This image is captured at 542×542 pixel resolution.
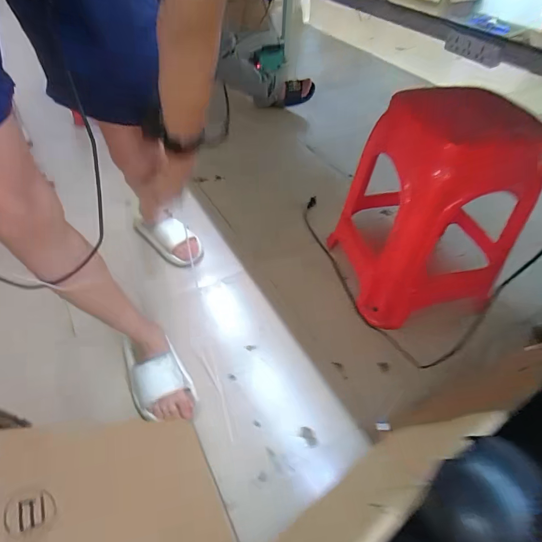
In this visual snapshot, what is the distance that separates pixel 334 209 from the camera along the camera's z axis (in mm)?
1200

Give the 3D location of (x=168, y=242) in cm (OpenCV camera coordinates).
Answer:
(-28.0, -7.7, 100.9)

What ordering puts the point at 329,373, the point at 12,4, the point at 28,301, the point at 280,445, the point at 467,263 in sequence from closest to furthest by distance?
1. the point at 12,4
2. the point at 280,445
3. the point at 329,373
4. the point at 28,301
5. the point at 467,263

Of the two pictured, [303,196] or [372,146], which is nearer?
[372,146]

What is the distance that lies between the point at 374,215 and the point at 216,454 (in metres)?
0.94

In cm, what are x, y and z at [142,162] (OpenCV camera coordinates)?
(-21.5, -18.2, 61.9)

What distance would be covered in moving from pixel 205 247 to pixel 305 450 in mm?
628

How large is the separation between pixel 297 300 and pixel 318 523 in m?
0.60

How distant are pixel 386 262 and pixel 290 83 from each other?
3.858 ft

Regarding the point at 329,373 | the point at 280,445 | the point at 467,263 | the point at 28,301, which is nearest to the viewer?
the point at 280,445

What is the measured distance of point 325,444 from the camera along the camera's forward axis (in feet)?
2.40

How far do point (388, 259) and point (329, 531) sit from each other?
1.819ft

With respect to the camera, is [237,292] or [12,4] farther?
[237,292]

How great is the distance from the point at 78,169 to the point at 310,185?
31.71 inches

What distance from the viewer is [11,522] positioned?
1.435 feet

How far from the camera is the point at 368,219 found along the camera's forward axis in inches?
52.42

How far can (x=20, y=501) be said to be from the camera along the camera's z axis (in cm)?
45.9

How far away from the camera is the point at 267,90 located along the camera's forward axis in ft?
5.46

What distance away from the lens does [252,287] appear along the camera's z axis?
103.7 centimetres

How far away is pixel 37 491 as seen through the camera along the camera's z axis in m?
0.48

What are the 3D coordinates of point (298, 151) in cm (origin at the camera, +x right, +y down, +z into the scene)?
(10.4, -44.6, 138.0)

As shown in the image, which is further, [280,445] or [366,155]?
[366,155]

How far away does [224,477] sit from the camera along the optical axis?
0.69 m
